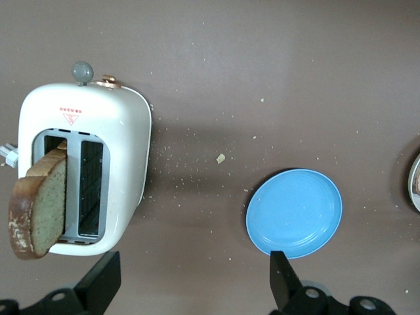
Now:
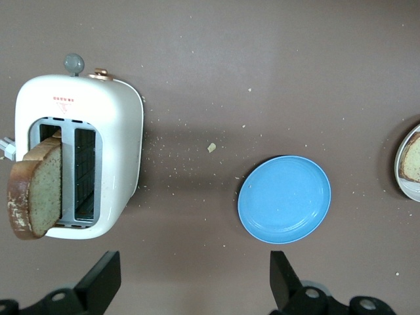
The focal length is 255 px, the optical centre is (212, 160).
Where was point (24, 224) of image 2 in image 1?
[26, 245]
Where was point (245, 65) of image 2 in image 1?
[258, 75]
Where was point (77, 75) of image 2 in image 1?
[85, 84]
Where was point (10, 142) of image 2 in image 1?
[12, 148]
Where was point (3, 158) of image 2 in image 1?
[4, 165]
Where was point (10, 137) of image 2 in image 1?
[13, 143]
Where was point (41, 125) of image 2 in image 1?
[46, 137]
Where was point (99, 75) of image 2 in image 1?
[107, 82]
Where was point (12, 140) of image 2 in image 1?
[14, 147]
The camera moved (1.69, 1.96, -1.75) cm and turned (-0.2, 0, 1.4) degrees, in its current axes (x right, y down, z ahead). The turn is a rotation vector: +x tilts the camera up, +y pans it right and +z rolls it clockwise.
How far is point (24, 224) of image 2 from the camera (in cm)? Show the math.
Match in image 1: (26, 245)
Lens distortion: small
Without the rotation = (26, 245) rotated by (0.2, 0, -1.4) degrees = (28, 249)
Disparity in y = 249 - 224 = 25 px
Pixels from centre = 249 - 160 = 89 px
Depth = (focal length * move down - pixels from centre * move ahead) / disparity = (255 * 1.96 - 89 * (-1.75)) / 25 = (499.8 - (-155.75)) / 25 = 655.55 / 25 = 26.2 cm
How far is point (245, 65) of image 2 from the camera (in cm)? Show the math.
Match in image 1: (258, 75)
Lens distortion: small
Without the rotation = (258, 75) rotated by (0.2, 0, -1.4) degrees = (256, 73)
Disparity in x = 256 - 245 = 11 px
Pixels from centre = 256 - 212 = 44 px
Depth = (focal length * move right - pixels from centre * move ahead) / disparity = (255 * 1.69 - 44 * (-1.75)) / 11 = (430.95 - (-77)) / 11 = 507.95 / 11 = 46.2 cm
